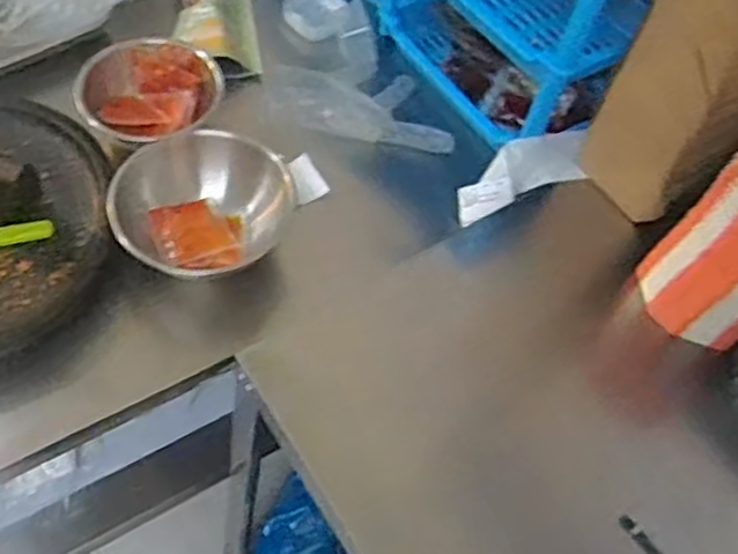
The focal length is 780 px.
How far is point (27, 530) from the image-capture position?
4.166ft

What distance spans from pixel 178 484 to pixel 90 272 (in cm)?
69.3

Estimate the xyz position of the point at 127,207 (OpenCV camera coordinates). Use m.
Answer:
(-0.256, -0.073, 0.806)

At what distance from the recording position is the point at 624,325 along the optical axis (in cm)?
88.6

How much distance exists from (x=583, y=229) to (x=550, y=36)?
23.6 cm

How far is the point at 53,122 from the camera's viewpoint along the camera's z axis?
0.876 m

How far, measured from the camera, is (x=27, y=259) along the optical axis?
0.779 metres

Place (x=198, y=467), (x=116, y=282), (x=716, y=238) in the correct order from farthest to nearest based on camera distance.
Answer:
1. (x=198, y=467)
2. (x=116, y=282)
3. (x=716, y=238)

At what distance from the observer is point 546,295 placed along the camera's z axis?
1.020 metres

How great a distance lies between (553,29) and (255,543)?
787 mm

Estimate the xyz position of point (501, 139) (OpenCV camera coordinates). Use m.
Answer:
(0.160, -0.171, 0.979)

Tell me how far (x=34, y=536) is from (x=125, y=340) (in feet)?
1.974

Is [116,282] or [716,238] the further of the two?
[116,282]

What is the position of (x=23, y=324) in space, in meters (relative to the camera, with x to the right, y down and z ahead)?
(-0.346, 0.048, 0.761)

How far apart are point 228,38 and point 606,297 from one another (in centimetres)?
56.6

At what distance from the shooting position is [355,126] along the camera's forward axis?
3.169 feet

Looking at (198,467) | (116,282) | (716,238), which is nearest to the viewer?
(716,238)

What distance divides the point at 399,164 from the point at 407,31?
18.3cm

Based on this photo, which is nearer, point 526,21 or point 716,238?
point 716,238

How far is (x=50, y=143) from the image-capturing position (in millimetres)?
842

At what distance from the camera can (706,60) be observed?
2.363 ft

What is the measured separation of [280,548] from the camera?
3.679 feet

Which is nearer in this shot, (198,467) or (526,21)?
(526,21)
